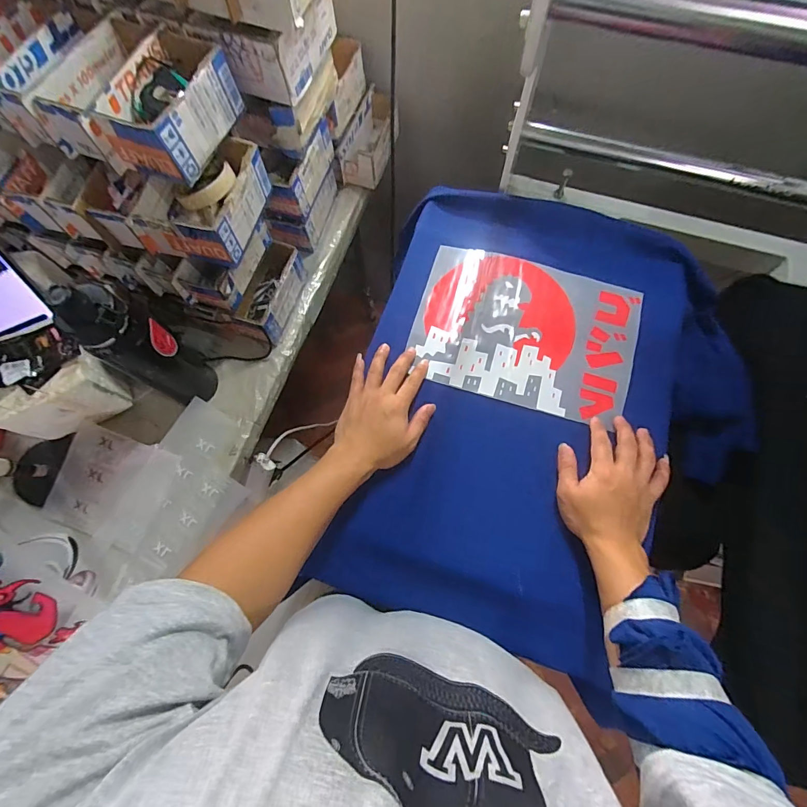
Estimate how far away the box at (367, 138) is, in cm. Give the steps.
Edges: (388, 96), (347, 185)
Real size ≈ 19.4 cm
Apparent size = √((388 − 347)² + (185 − 96)²) = 98 px
Focal length ≈ 390 px
Distance = focal length × real size / apparent size = 390 × 19.4 / 98 = 77.2 cm
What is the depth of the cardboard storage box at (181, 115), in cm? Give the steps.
Edges: (211, 42), (129, 167)
Real size ≈ 18.6 cm
Apparent size = √((211 − 129)² + (167 − 42)²) = 149 px
Distance = focal length × real size / apparent size = 390 × 18.6 / 149 = 48.7 cm
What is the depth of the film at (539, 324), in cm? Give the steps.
Edges: (420, 304), (633, 364)
Real size ≈ 31.2 cm
Apparent size = √((633 − 420)² + (364 − 304)²) = 221 px
Distance = focal length × real size / apparent size = 390 × 31.2 / 221 = 55.1 cm
